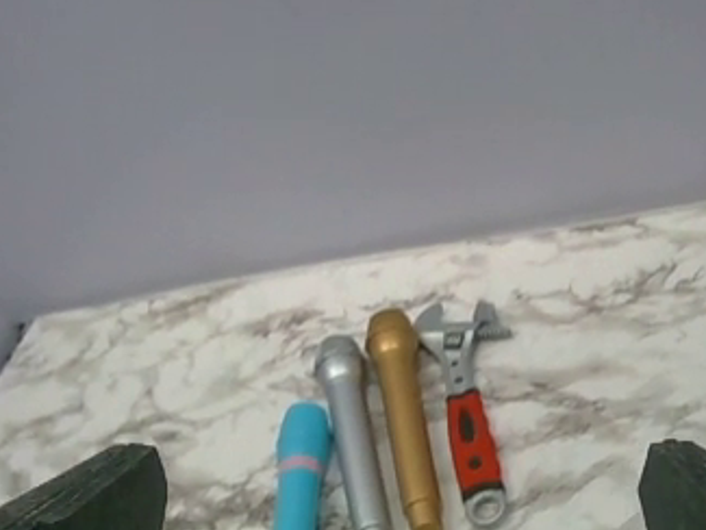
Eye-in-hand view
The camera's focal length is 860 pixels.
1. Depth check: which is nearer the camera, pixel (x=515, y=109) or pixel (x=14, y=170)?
Pixel (x=515, y=109).
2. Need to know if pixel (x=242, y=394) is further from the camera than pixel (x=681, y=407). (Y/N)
Y.
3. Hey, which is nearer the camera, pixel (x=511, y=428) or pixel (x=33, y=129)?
Pixel (x=511, y=428).
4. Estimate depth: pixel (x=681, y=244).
75.7 cm.
